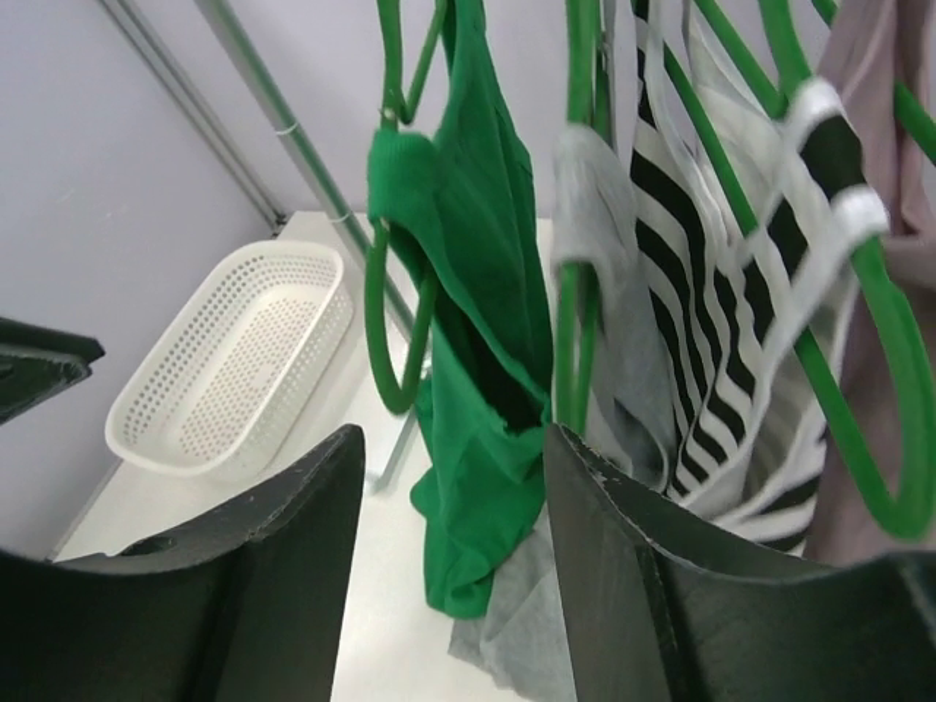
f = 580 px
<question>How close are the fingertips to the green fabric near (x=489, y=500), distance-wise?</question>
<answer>Approx. 15.4 inches</answer>
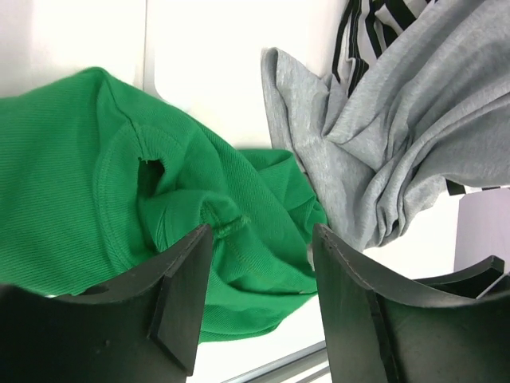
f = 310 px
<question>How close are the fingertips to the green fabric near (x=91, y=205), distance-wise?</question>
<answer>Approx. 4.7 inches</answer>
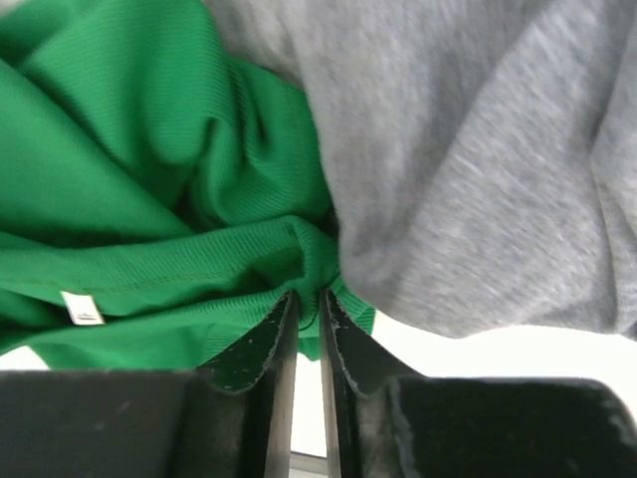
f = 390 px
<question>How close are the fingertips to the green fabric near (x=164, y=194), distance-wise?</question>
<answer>Approx. 2.7 inches</answer>
